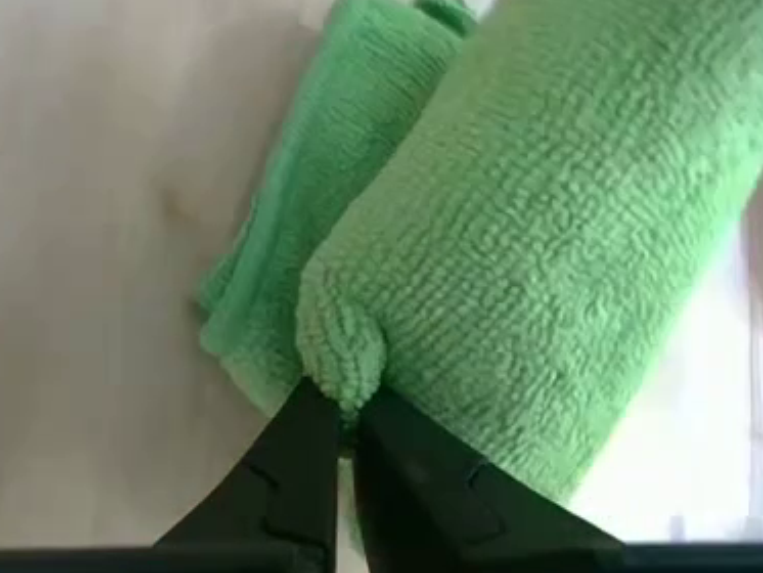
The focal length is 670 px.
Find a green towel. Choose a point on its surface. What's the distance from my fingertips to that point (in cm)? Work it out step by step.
Where the fingertips would meet: at (360, 405), depth ≈ 10.9 cm
Green towel: at (510, 260), depth ≈ 10.0 cm
Ahead = object depth - fingertip depth = 10.0 - 10.9 = -0.9 cm
Right of the fingertips ≈ 2.2 cm
Down from the fingertips ≈ -2.3 cm
Straight-line distance = √(ahead² + right² + down²) = √((-0.9)² + 2.2² + (-2.3)²) = 3.3 cm
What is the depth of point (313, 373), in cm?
10.1
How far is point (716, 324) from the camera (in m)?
0.210
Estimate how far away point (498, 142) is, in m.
0.104
